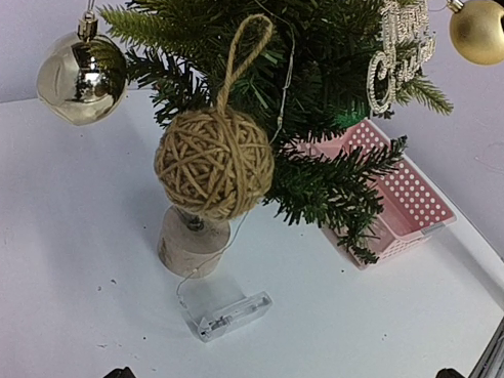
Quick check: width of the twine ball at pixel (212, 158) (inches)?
2.1 in.
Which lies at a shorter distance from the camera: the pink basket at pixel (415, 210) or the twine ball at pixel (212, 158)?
The twine ball.
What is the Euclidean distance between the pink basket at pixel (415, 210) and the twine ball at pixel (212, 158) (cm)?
54.6 cm.
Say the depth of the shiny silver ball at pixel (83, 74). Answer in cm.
15.5 cm.
